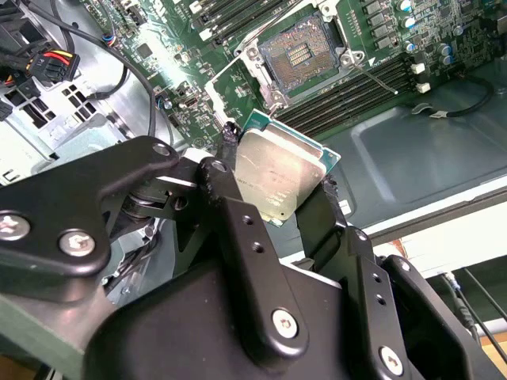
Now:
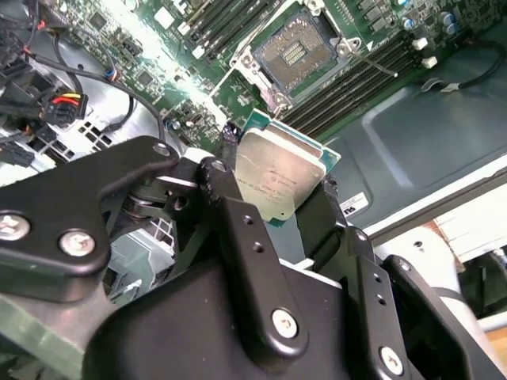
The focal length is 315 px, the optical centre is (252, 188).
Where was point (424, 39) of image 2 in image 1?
[422, 64]
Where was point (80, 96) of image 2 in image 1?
[71, 56]
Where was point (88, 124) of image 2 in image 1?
[73, 88]
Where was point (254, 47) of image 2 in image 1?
[261, 41]
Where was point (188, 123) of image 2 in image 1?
[180, 105]
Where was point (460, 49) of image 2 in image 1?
[451, 80]
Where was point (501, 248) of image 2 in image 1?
[452, 273]
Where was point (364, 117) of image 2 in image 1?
[353, 129]
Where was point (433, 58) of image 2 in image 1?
[427, 85]
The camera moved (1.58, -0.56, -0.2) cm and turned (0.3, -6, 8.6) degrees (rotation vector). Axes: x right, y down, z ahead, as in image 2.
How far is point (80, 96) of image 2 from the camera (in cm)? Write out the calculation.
Same point in image 1: (71, 56)
Lens distortion: small
Without the rotation = (71, 56) rotated by (-0.3, 6, -8.6) degrees = (97, 90)
Shift in x = 97 - 80 = 17 px
Pixels from centre = 97 - 252 = -155 px
Depth = (focal length * move right - pixels from centre * move ahead) / shift = (315 * 1.58 - (-155) * (-0.2)) / 17 = (497.7 - 31) / 17 = 466.7 / 17 = 27.5 cm
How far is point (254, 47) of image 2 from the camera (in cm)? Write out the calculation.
Same point in image 1: (261, 41)
Lens distortion: small
Without the rotation = (261, 41) rotated by (-0.3, 6, -8.6) degrees = (272, 40)
Shift in x = 272 - 254 = 18 px
Pixels from centre = 272 - 252 = 20 px
Depth = (focal length * move right - pixels from centre * move ahead) / shift = (315 * 1.58 - 20 * (-0.2)) / 18 = (497.7 - (-4)) / 18 = 501.7 / 18 = 27.9 cm
